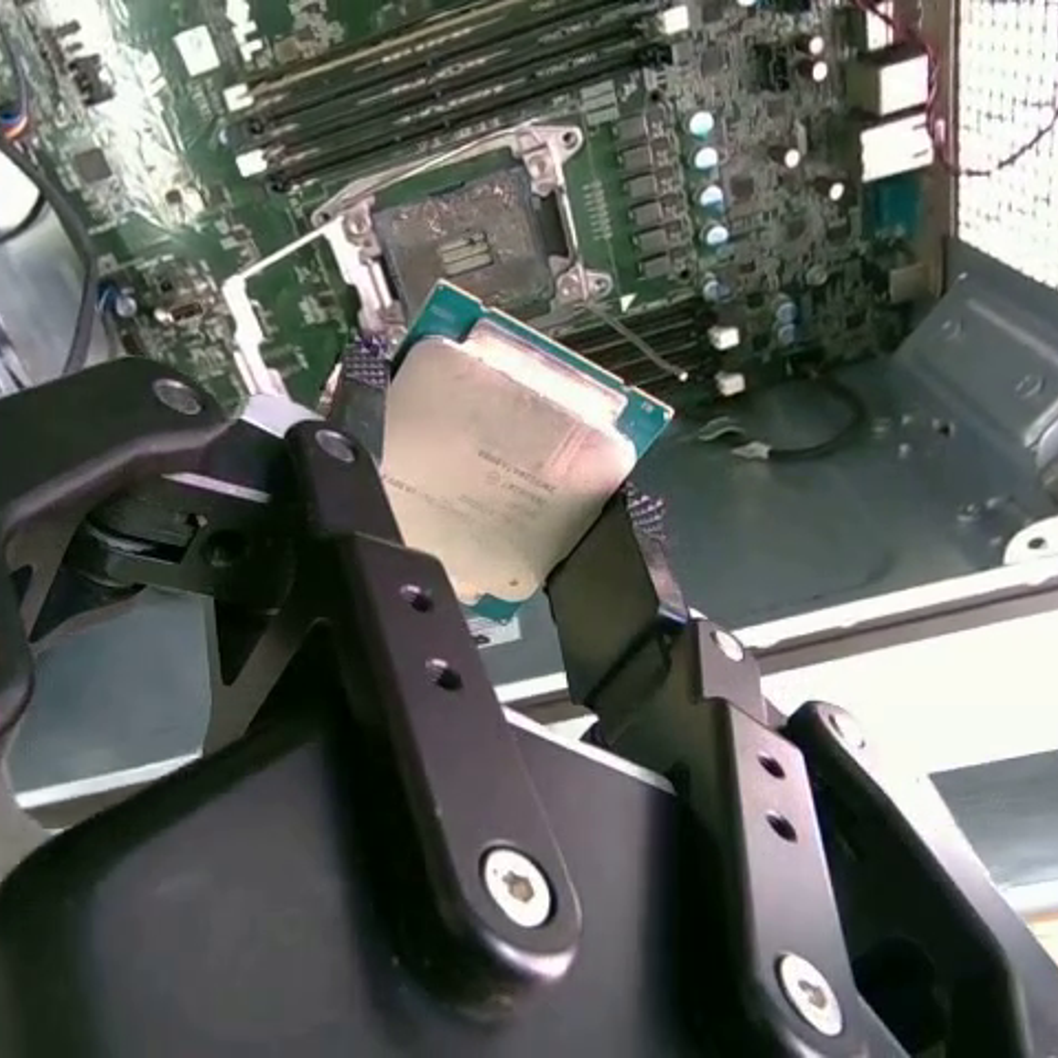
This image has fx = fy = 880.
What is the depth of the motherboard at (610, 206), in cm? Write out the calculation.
Actual span ≈ 30.9 cm
Endpoints: (80, 206), (920, 206)
Span in the image = 920 - 80 = 840 px
Distance = focal length × actual span / span in the image = 880 × 30.9 / 840 = 32.4 cm
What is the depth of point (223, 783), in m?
0.066
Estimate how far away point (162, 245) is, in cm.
33.5
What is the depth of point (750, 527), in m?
0.296
